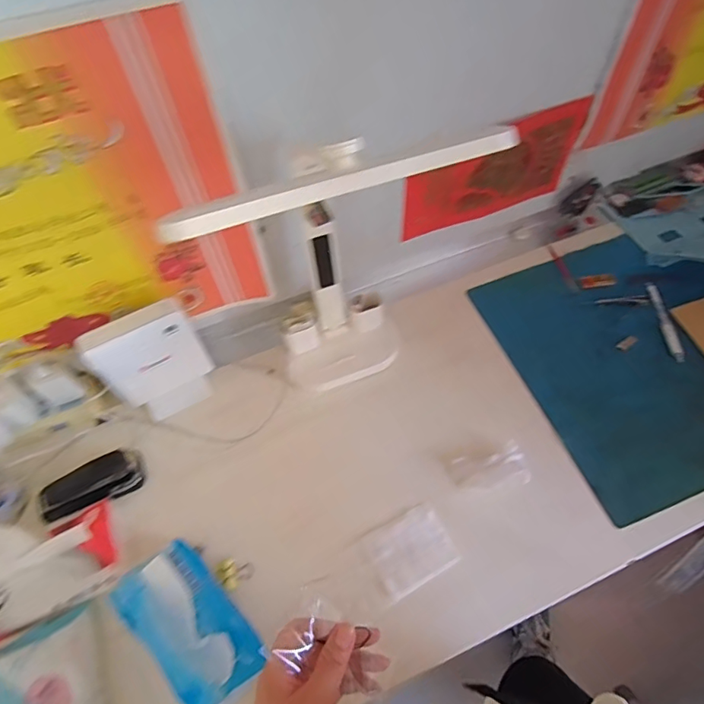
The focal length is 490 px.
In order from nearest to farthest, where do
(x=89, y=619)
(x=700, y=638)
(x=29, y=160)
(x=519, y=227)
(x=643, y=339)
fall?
(x=29, y=160), (x=89, y=619), (x=643, y=339), (x=519, y=227), (x=700, y=638)

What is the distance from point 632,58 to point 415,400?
520mm

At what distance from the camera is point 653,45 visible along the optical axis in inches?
24.54

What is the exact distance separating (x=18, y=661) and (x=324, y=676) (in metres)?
0.362

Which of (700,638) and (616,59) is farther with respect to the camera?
(700,638)

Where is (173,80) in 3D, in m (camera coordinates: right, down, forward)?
(-0.157, -0.239, 0.438)

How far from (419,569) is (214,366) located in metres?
0.376

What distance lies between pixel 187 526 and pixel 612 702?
0.480 metres

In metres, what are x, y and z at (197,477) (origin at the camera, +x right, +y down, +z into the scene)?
(-0.200, 0.162, 0.640)

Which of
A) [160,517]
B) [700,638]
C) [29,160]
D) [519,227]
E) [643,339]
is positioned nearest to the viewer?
[29,160]

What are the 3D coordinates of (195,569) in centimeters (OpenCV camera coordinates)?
(-17.1, 23.7, 54.1)

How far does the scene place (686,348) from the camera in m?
0.693

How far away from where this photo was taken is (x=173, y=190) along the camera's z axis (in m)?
0.511

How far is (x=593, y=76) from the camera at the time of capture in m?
0.626

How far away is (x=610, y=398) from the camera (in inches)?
26.06

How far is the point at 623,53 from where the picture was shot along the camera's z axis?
0.619m

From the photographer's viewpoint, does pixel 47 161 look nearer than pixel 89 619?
Yes

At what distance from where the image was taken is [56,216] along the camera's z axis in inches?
19.02

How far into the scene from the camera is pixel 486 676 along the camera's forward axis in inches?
41.69

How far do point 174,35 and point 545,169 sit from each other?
0.526 meters

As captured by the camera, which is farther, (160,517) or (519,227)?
(519,227)

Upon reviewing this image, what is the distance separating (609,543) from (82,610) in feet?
1.984

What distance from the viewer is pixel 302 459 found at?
662 millimetres
